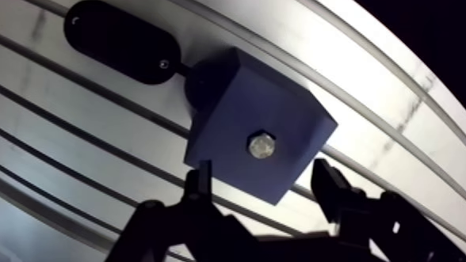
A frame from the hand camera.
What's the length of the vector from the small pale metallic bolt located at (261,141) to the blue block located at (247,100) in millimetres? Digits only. 27
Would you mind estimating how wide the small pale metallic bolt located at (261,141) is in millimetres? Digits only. 17
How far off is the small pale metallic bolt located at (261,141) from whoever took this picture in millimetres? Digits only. 188
